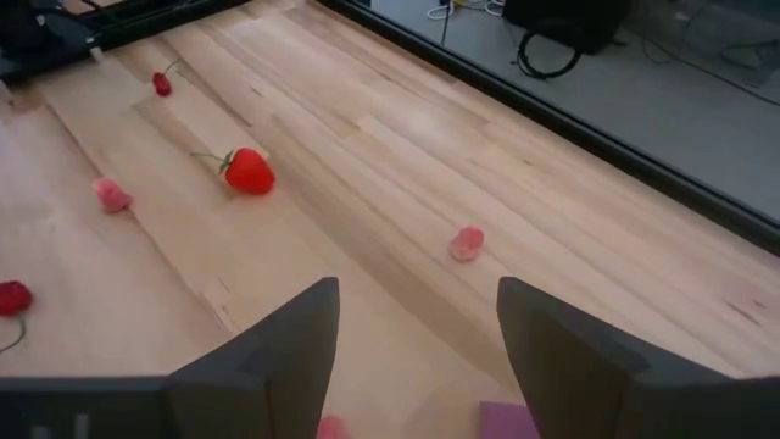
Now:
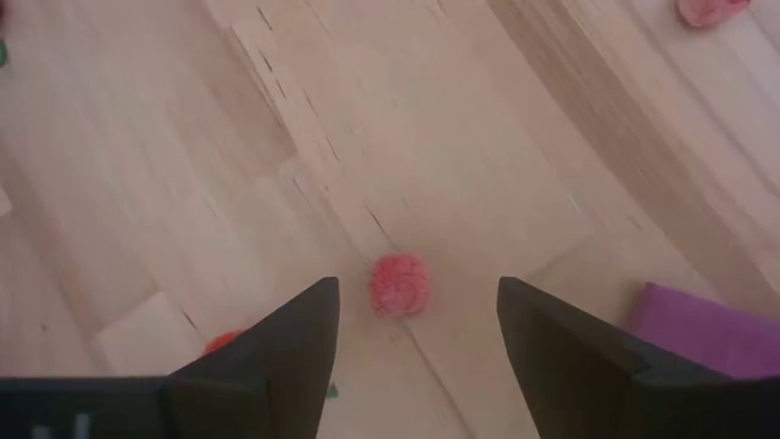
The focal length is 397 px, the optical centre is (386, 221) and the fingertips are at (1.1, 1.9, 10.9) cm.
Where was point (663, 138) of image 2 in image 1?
[464, 316]
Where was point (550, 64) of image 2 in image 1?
[392, 283]
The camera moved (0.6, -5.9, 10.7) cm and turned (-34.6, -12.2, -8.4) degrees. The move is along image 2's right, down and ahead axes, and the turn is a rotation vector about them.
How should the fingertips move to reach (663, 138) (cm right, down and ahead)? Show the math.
In image 1: (464, 316)
Lens distortion: small
Corrected for the turn = (464, 316) rotated by (34.6, 12.2, 8.4) degrees = (566, 85)
Shift in x = 566 - 663 = -97 px
Pixels from centre = 566 - 386 = 180 px
Depth = (focal length * move right - pixels from centre * move ahead) / shift = (397 * 0.6 - 180 * 10.7) / (-97) = (238.2 - 1926) / (-97) = -1687.8 / (-97) = 17.4 cm
Right of the camera: about 12.3 cm
Down from the camera: about -3.7 cm
From the fingertips = (right, down, depth) - fingertips = (12.3, -3.7, 17.4) - (1.1, 1.9, 10.9) = (11.2, -5.6, 6.5) cm
Would the fingertips close on that exact spot? no
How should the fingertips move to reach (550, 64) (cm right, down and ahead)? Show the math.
In image 1: (392, 283)
Lens distortion: small
Corrected for the turn = (392, 283) rotated by (34.6, 12.2, 8.4) degrees = (495, 35)
Shift in x = 495 - 550 = -55 px
Pixels from centre = 495 - 386 = 109 px
Depth = (focal length * move right - pixels from centre * move ahead) / shift = (397 * 0.6 - 109 * 10.7) / (-55) = (238.2 - 1166.3) / (-55) = -928.1 / (-55) = 16.9 cm
Right of the camera = (x - centre x) * depth / focal length = (550 - 386) * 16.9 / 397 = 7.0 cm
Down from the camera = (y - centre y) * depth / focal length = (64 - 221) * 16.9 / 397 = -6.7 cm
From the fingertips = (right, down, depth) - fingertips = (7.0, -6.7, 16.9) - (1.1, 1.9, 10.9) = (5.9, -8.6, 6.0) cm
Would the fingertips close on that exact spot? no
